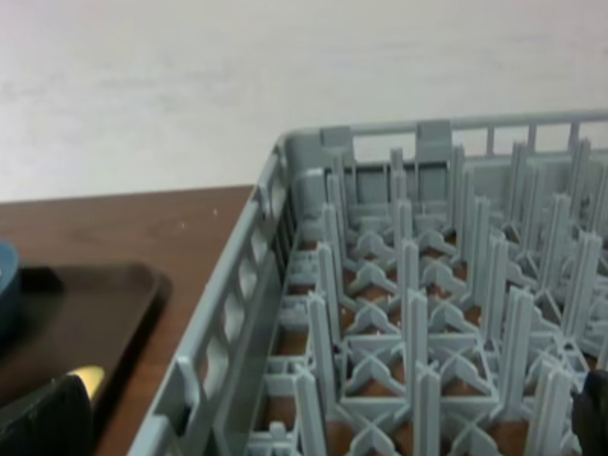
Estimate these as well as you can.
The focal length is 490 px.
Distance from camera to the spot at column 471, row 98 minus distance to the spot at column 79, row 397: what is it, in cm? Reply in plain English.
46.9 cm behind.
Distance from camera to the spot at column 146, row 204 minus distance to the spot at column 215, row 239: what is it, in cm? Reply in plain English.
9.6 cm behind.
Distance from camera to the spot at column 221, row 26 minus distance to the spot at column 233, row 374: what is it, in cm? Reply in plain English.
28.8 cm behind.
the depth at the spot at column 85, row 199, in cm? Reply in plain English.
I'd say 65.8 cm.
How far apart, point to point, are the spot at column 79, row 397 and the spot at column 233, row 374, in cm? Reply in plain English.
Looks like 17.5 cm.
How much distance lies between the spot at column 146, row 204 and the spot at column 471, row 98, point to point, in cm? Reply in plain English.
Just about 41.1 cm.
